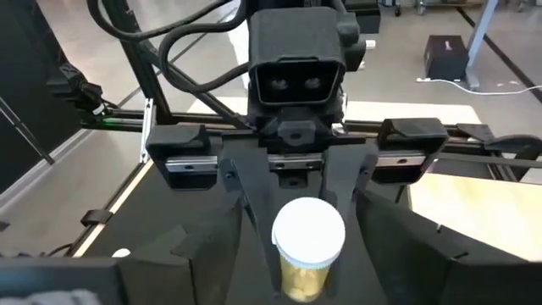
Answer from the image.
**Question:** does the spot at x=493, y=228 sit further than 50 centimetres away from the lens
(yes/no)
**Answer:** no

**Question:** What is the Euclidean distance between the spot at x=364, y=90 and the spot at x=368, y=196 (centimetres)? Number only.
**Answer:** 249.4

**Question:** What's the z-distance of the spot at x=368, y=196 from the camera (centimetres)? Number only.
**Answer:** 9.6

